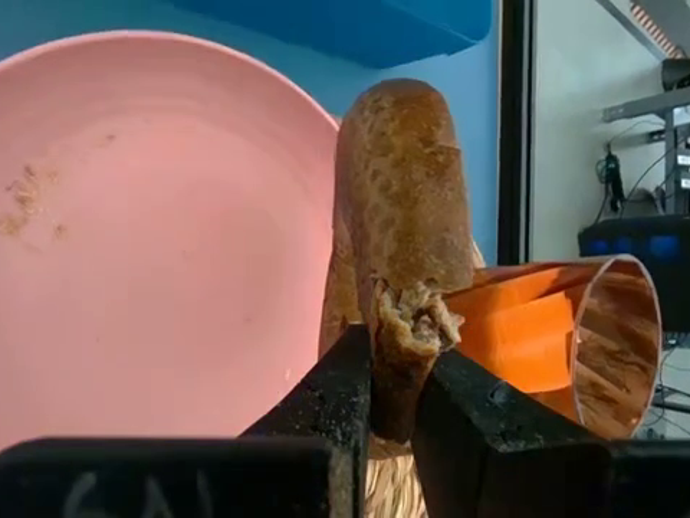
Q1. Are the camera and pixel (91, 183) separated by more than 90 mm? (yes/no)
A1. yes

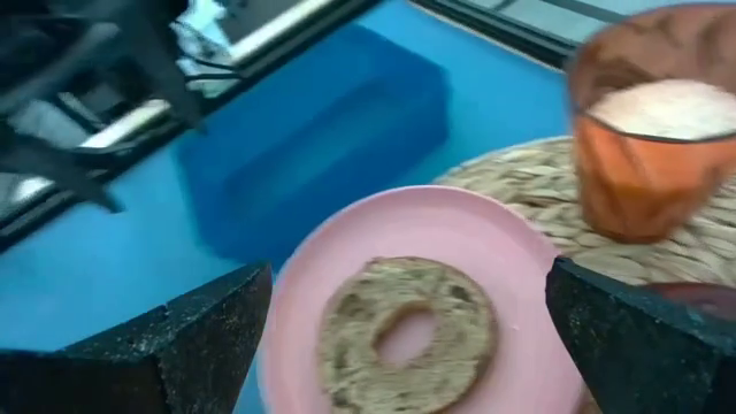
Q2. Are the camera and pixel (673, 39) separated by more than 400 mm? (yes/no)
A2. no

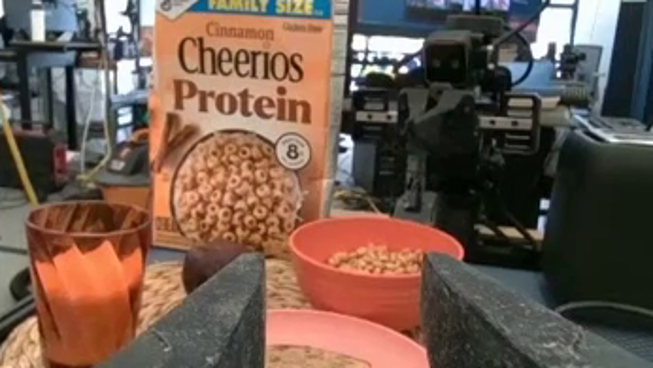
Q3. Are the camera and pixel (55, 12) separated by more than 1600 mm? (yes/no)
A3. yes

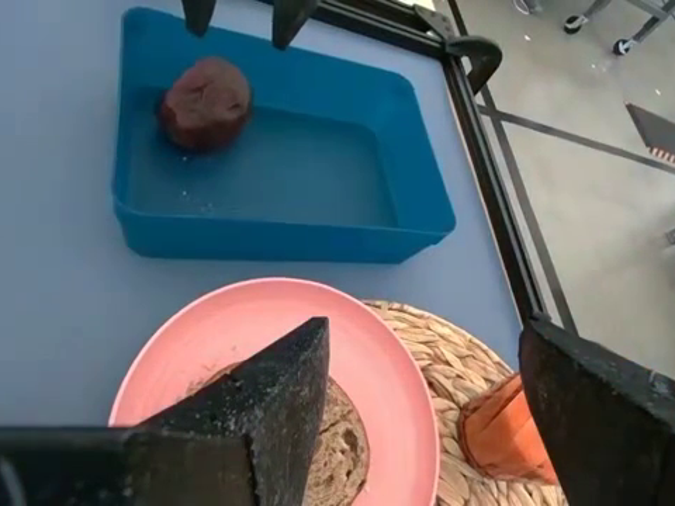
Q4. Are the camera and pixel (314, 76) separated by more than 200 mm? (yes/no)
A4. yes

